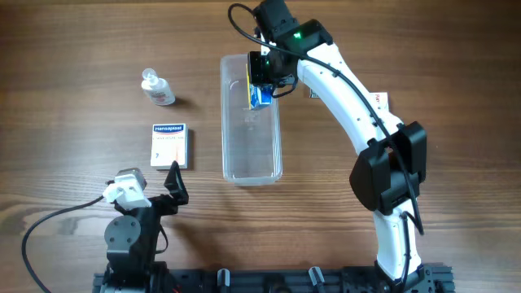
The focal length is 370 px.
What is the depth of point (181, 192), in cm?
70.9
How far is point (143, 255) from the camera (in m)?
0.638
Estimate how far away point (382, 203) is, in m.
0.534
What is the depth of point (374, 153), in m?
0.481
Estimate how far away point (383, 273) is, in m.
0.695
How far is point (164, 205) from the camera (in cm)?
69.8
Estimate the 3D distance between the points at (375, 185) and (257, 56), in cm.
37.3
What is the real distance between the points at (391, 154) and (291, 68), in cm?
20.9
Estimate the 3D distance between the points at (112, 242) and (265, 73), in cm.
41.2
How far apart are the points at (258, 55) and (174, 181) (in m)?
0.296
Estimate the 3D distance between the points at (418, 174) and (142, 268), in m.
0.457
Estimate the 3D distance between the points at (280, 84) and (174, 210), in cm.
33.3
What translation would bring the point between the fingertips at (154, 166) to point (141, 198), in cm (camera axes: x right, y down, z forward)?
-0.5, 5.6, -6.9
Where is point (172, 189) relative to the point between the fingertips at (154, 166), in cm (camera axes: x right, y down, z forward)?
5.5, 3.9, -6.7
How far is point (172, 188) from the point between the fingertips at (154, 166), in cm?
9.7
